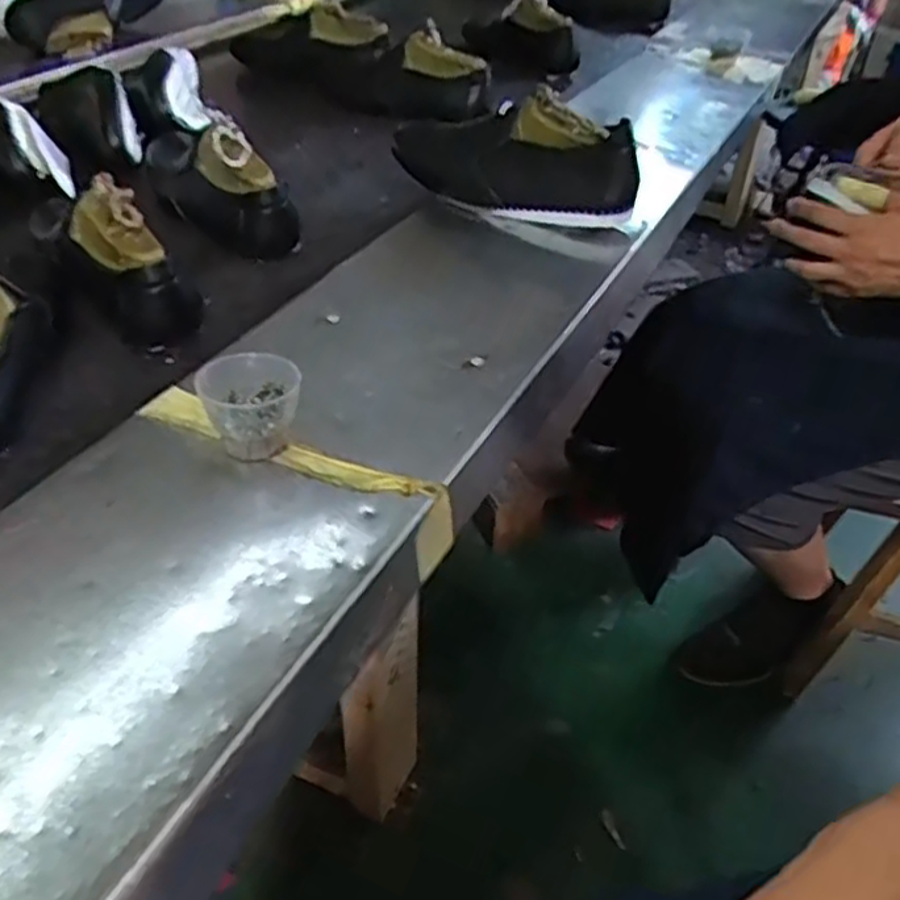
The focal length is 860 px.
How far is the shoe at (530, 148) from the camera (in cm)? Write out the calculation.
Edges: (393, 134), (640, 181)
Real size parallel to the image plane ~ 25.0 cm
Apparent size = sqrt((640 - 393)**2 + (181 - 134)**2) = 251 px
Depth = focal length * real size / apparent size = 860 * 25.0 / 251 = 85.7 cm
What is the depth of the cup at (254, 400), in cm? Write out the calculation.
Edges: (247, 352), (247, 461)
Real size parallel to the image plane ~ 7.1 cm
Apparent size = 461 - 352 = 109 px
Depth = focal length * real size / apparent size = 860 * 7.1 / 109 = 56.0 cm
